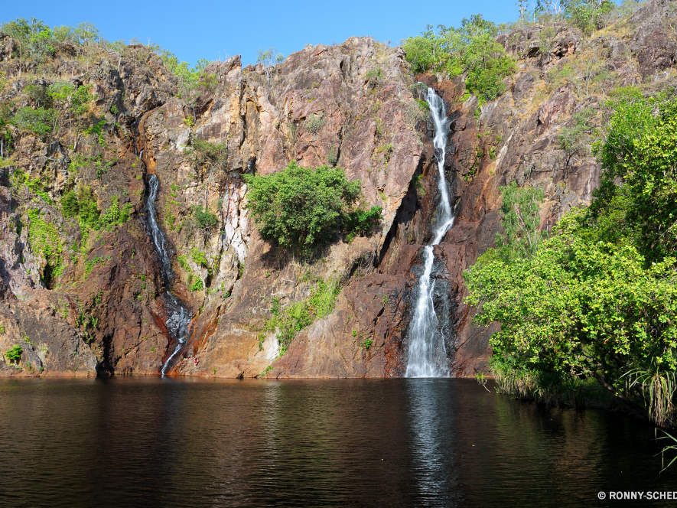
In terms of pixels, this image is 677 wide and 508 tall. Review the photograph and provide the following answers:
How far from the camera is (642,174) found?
61.9 feet

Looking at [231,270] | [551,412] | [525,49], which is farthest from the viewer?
[525,49]

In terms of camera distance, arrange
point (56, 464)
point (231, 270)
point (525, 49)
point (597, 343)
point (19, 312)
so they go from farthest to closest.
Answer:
1. point (525, 49)
2. point (231, 270)
3. point (19, 312)
4. point (597, 343)
5. point (56, 464)

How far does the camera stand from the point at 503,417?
89.0 ft

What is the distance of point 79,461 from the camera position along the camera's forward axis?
17.9 meters

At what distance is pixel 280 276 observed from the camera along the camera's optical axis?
6207 centimetres

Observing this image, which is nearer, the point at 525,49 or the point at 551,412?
the point at 551,412

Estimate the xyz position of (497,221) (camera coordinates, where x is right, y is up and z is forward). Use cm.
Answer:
(1696, 347, 5903)

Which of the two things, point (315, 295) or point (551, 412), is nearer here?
point (551, 412)

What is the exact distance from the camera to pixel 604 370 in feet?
78.9

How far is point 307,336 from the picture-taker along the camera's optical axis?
55.1 m

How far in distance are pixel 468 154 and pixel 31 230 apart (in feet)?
173

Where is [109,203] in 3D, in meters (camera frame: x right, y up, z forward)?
(-28.14, 6.26, 67.62)

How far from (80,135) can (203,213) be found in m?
19.0

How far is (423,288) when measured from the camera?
56332 millimetres

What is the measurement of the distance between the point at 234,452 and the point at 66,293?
154 feet

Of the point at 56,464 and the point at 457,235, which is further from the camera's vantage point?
the point at 457,235

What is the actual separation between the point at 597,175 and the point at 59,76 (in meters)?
70.8

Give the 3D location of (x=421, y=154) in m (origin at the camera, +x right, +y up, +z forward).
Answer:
(9.86, 11.84, 66.03)

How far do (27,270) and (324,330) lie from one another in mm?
32716

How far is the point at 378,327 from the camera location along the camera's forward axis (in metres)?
53.7

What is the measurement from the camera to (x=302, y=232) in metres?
62.6

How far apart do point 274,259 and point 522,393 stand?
36.2 meters
